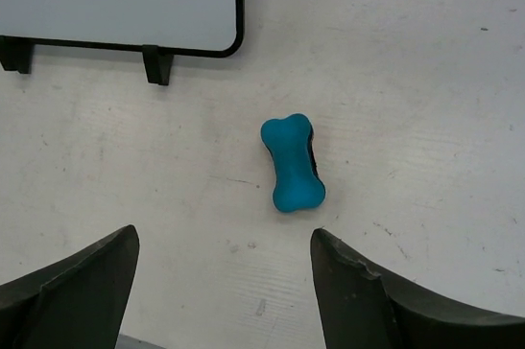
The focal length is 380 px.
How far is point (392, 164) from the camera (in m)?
0.284
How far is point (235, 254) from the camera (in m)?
0.313
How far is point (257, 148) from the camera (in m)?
0.309
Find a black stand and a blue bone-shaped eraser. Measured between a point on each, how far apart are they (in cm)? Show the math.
Black stand: pixel (156, 61), depth: about 29.9 cm
Blue bone-shaped eraser: pixel (287, 136), depth: about 28.1 cm
Offset in the image plane: about 12.0 cm
Depth offset = 29.9 - 28.1 = 1.8 cm
Total distance = sqrt(offset in the image plane^2 + depth offset^2) = sqrt(12.0^2 + 1.8^2) = 12.1 cm
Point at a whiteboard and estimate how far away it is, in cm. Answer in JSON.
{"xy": [178, 4], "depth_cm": 27.5}
